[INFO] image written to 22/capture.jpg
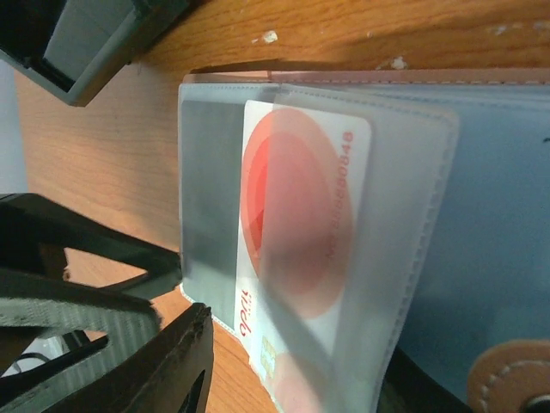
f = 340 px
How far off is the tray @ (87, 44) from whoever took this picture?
roughly 134 mm
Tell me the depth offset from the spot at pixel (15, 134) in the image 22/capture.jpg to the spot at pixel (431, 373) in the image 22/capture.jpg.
roughly -447 mm
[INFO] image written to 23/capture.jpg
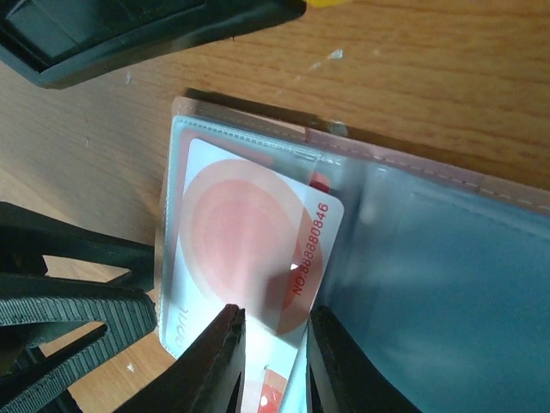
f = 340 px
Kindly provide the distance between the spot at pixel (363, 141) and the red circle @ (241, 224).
roughly 41 mm
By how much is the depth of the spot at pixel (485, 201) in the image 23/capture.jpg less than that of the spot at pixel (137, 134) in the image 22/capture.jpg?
132 mm
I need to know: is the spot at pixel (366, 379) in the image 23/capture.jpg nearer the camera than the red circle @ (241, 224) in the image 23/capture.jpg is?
yes
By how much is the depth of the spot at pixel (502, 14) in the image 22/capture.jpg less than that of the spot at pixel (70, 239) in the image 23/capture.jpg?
69 mm
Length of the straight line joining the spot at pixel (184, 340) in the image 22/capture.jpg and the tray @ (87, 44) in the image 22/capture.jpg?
roughly 126 mm
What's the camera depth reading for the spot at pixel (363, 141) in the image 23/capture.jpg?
roughly 84 mm
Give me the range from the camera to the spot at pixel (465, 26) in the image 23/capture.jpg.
roughly 67 mm
